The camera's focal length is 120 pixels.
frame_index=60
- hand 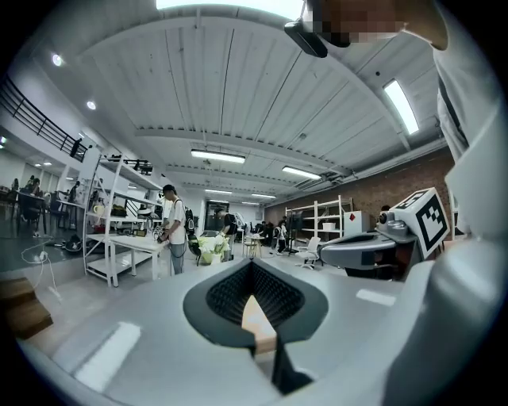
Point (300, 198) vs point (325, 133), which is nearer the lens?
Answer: Pretty sure it's point (325, 133).
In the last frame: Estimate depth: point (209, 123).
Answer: Depth: 2.01 m.
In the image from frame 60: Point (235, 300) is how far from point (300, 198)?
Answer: Around 5.75 m, point to point.
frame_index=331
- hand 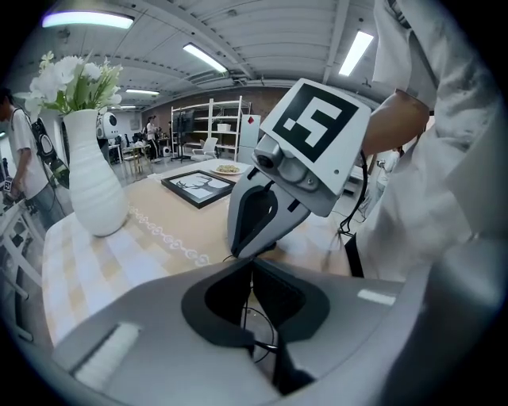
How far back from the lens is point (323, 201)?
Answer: Roughly 0.11 m.
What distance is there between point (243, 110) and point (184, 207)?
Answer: It's about 4.10 m.
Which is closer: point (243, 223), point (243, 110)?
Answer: Point (243, 223) is nearer the lens.
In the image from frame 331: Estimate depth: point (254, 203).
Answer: About 0.15 m.
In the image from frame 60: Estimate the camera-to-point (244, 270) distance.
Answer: Roughly 0.09 m.
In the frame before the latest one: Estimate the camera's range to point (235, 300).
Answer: Depth: 0.08 m.
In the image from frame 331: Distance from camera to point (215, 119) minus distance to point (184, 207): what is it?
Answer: About 3.01 m further away.
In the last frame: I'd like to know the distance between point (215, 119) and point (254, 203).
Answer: Roughly 4.16 m in a straight line.
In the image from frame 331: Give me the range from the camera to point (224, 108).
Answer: Somewhere near 3.26 m.
